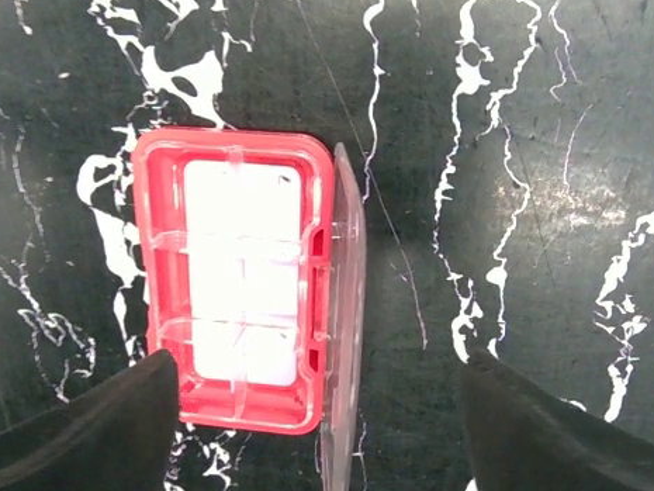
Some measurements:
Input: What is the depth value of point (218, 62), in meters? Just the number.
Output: 0.205
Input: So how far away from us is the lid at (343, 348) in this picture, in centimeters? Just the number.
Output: 22.3
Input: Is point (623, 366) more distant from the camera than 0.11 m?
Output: yep
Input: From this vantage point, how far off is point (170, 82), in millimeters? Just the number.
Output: 209
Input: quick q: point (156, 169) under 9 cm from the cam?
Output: nope
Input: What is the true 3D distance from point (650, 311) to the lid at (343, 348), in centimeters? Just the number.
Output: 11.1
